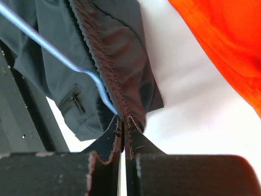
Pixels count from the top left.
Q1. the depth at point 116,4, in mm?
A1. Maybe 265 millimetres.

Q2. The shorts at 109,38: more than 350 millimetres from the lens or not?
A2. No.

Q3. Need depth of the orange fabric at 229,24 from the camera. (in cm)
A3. Somewhere near 23.3 centimetres.

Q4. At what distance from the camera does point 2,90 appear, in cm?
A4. It's 33.9 centimetres away.

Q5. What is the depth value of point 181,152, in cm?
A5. Approximately 30.5 centimetres.

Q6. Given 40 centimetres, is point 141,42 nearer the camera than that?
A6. Yes.

